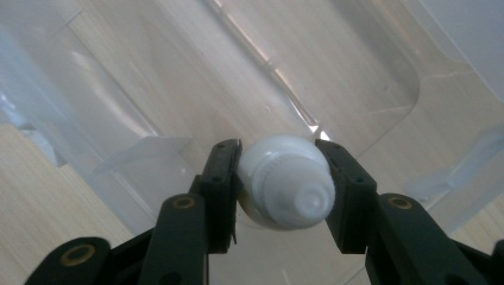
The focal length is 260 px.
Query: Give the depth of the small bottle relative to the camera. Measure in m. Return JSON.
Result: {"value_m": 0.069}
Query: The small bottle — how wide is it in reality, in m? Return JSON.
Result: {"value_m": 0.027}
